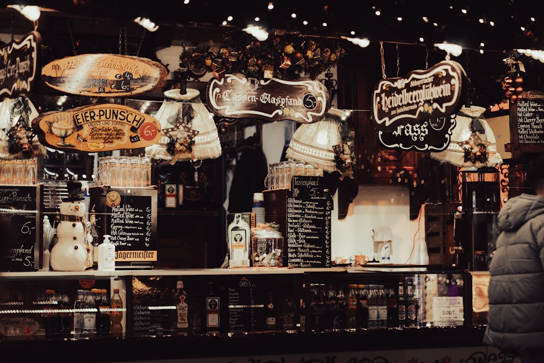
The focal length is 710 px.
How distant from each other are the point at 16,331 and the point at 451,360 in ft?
11.4

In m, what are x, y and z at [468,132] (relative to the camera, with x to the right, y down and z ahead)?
(1.90, -0.47, 6.88)

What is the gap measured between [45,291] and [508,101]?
512 cm

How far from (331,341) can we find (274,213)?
4.17ft

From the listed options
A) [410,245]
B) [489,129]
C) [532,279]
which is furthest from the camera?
[410,245]

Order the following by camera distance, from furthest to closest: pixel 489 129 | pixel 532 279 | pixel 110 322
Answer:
1. pixel 489 129
2. pixel 110 322
3. pixel 532 279

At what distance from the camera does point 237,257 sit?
5.99 m

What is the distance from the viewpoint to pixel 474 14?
4914 mm

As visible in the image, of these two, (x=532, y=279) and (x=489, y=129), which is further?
(x=489, y=129)

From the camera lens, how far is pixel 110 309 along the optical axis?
5410mm

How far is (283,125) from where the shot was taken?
28.7 ft

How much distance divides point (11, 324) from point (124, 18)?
2475mm

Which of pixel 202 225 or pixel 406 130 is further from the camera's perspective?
pixel 202 225

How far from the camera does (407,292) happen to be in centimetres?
611

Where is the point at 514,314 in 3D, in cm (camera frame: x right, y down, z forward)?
(144, 78, 420)

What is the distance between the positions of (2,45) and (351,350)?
3468 mm

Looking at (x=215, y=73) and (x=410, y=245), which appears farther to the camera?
(x=410, y=245)

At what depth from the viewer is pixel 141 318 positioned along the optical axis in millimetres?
5453

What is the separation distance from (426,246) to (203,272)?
3.76 meters

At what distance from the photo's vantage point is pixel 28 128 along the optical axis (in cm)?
593

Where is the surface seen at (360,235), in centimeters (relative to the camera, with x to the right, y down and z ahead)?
(107, 65, 854)

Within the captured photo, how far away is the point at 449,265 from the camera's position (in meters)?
7.34

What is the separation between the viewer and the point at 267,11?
4.51 meters
